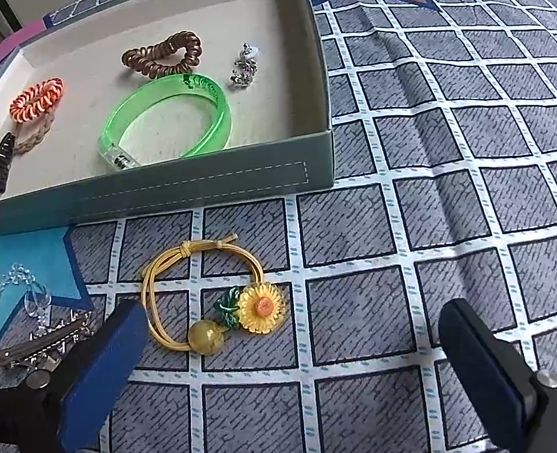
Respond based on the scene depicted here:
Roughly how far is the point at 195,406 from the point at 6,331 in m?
0.124

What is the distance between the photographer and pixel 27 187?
0.195 meters

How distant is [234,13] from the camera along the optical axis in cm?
24.6

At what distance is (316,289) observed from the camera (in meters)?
0.137

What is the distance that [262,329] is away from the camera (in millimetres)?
130

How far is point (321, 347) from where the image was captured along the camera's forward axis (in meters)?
0.125

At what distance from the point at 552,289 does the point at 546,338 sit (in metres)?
0.021

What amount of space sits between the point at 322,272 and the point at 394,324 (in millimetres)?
35

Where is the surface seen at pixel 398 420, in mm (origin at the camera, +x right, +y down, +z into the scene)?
(41, 68, 107)

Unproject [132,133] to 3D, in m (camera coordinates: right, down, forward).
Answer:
(-0.086, -0.053, 0.193)

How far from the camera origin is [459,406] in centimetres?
10.5

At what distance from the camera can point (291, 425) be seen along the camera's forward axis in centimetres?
11.4

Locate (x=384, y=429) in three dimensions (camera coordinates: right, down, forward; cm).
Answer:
(3.6, 7.1, 10.7)

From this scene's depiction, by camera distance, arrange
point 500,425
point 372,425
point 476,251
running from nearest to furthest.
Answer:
point 500,425
point 372,425
point 476,251

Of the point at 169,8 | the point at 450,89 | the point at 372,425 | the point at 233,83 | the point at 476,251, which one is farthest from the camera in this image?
the point at 169,8

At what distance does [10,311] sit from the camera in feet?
0.514

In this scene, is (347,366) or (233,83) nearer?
(347,366)

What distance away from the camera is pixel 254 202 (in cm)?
16.1

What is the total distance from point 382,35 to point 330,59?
0.042 meters

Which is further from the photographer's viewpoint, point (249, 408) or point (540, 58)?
point (540, 58)

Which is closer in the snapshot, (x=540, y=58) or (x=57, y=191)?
(x=57, y=191)

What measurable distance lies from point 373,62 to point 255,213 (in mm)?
118

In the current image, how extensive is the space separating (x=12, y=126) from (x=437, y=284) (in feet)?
1.098
